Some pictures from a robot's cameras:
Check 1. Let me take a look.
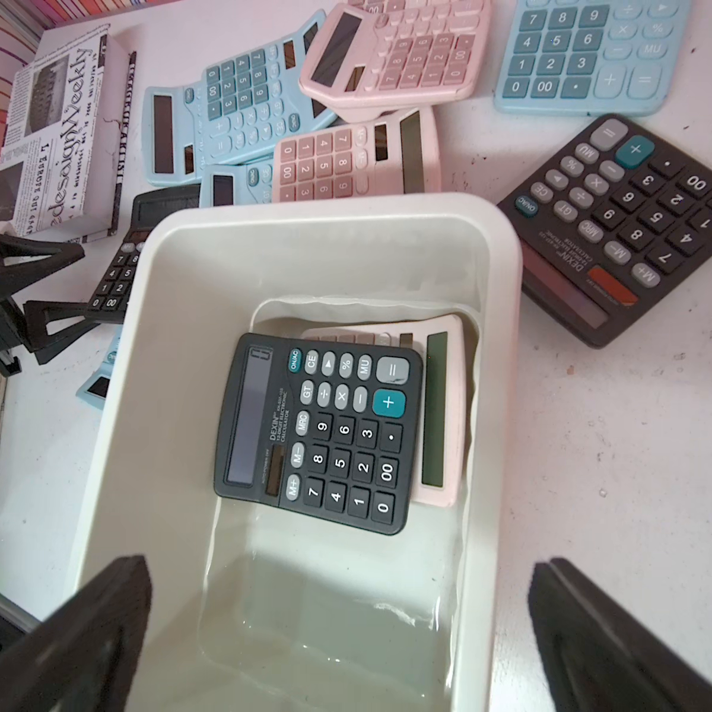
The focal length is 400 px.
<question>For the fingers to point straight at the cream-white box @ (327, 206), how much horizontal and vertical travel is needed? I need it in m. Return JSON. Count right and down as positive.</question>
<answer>{"right_m": -0.012, "down_m": -0.060}</answer>
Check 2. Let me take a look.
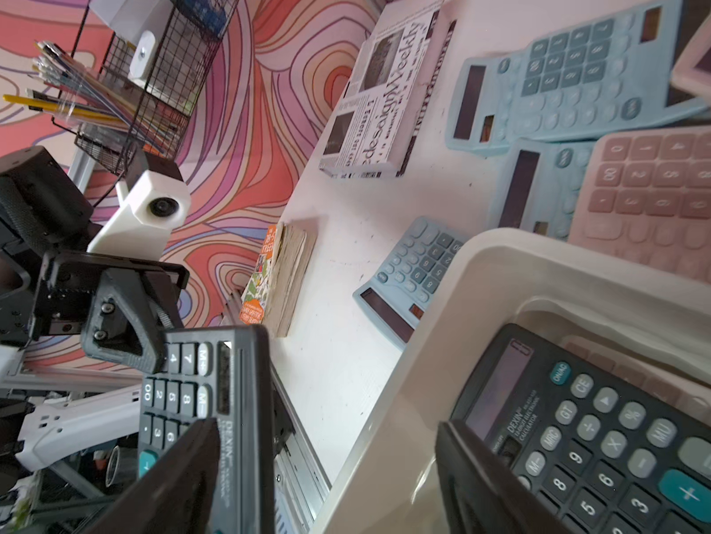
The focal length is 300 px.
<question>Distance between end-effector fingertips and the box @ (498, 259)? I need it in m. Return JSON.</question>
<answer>{"value_m": 0.164}</answer>
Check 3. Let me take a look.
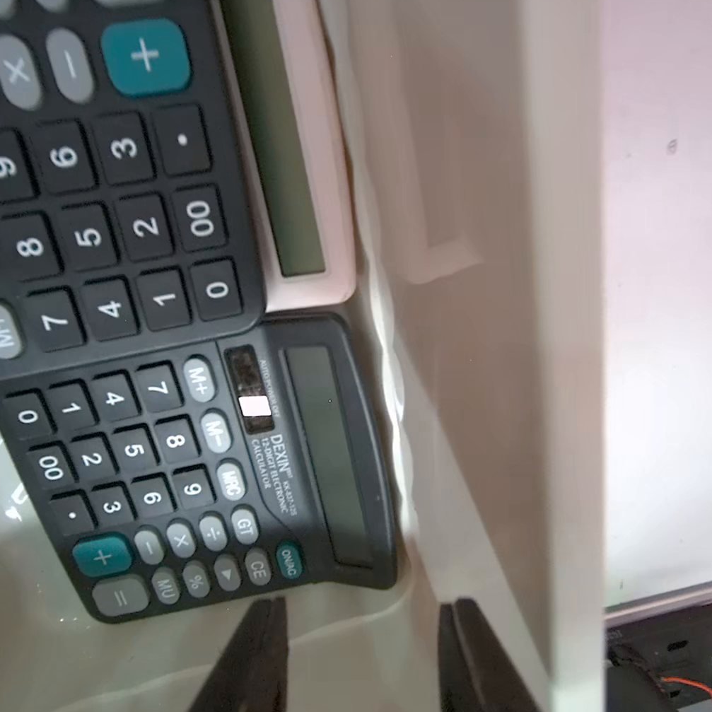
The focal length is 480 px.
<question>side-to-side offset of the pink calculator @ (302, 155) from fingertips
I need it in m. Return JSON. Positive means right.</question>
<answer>{"right_m": -0.025}</answer>
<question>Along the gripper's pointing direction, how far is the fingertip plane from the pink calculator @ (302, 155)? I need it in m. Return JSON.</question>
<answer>{"value_m": 0.108}</answer>
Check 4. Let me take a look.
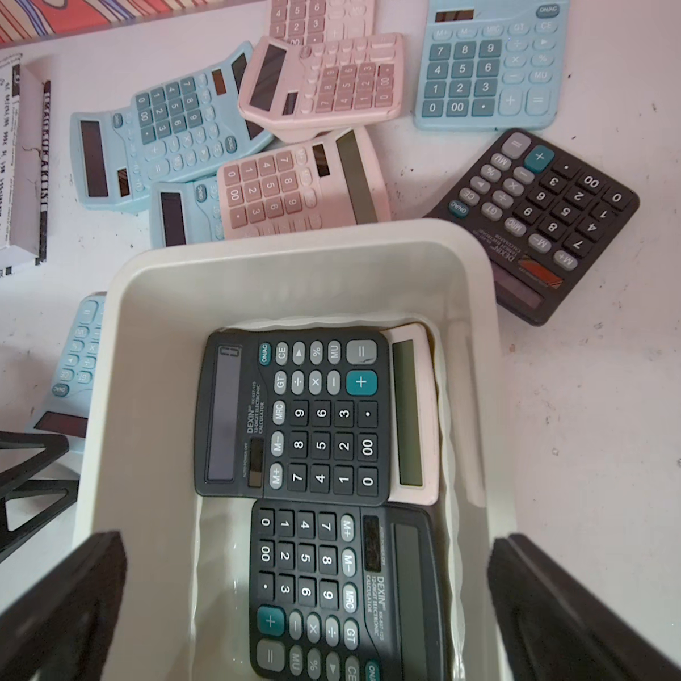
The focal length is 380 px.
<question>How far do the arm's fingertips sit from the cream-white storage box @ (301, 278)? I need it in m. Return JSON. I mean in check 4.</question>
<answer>{"value_m": 0.167}</answer>
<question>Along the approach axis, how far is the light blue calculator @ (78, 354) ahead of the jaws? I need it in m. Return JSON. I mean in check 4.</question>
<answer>{"value_m": 0.272}</answer>
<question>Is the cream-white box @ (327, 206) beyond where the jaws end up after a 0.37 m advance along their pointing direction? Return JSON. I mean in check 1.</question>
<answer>{"value": false}</answer>
